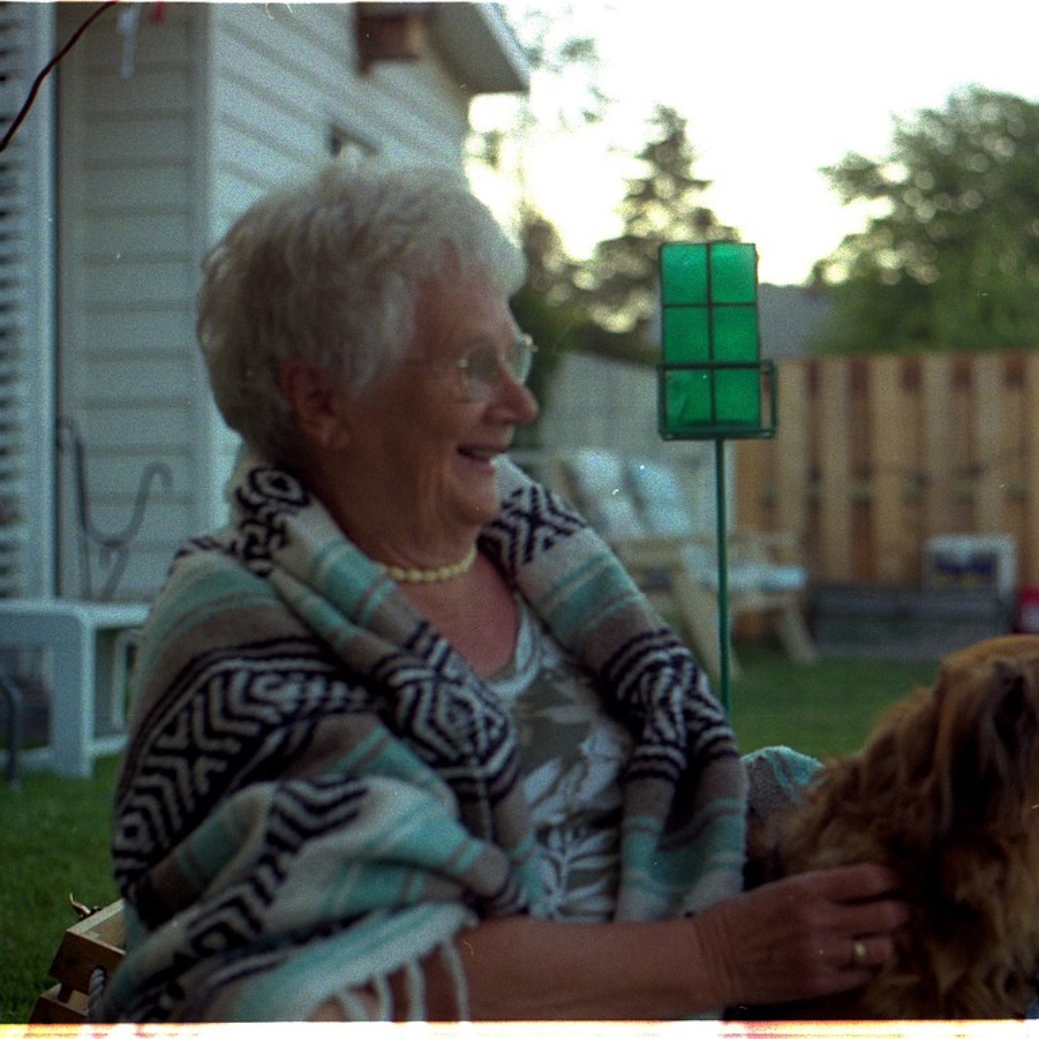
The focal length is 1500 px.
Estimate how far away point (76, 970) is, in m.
1.842
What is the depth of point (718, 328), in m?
1.771
